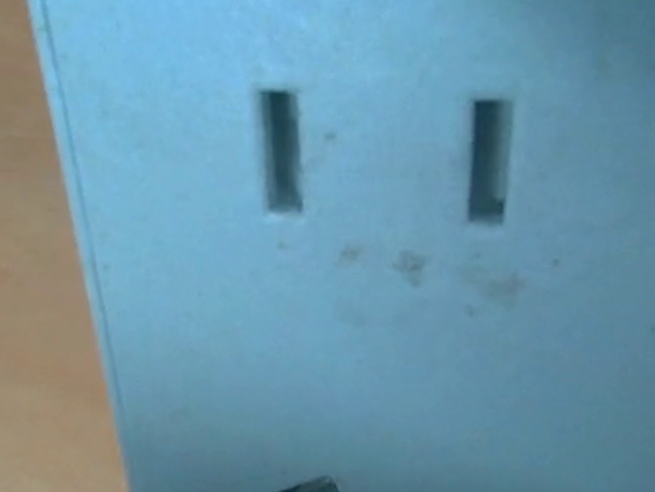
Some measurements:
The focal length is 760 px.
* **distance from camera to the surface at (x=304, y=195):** 2.3 in
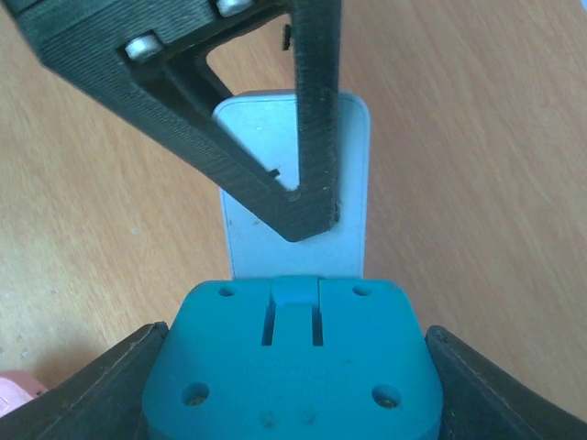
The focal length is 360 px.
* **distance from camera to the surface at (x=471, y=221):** 12.0 in
